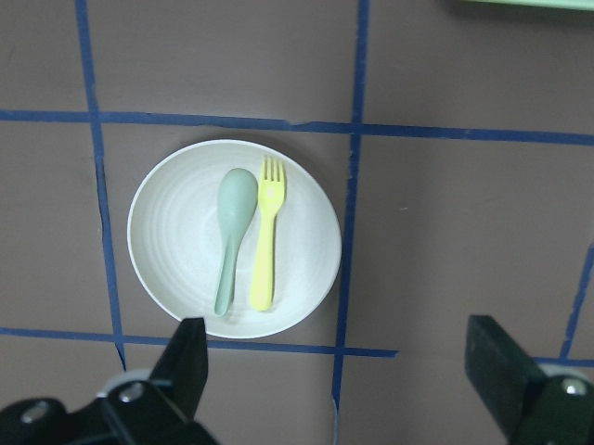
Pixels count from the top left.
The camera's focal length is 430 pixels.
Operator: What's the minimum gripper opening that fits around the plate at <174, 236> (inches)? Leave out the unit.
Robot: 7.9
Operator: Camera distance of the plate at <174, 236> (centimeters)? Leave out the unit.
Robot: 42.9
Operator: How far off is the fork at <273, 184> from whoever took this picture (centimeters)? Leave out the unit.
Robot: 40.0
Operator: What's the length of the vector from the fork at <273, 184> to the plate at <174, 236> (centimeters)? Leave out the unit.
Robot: 11.5
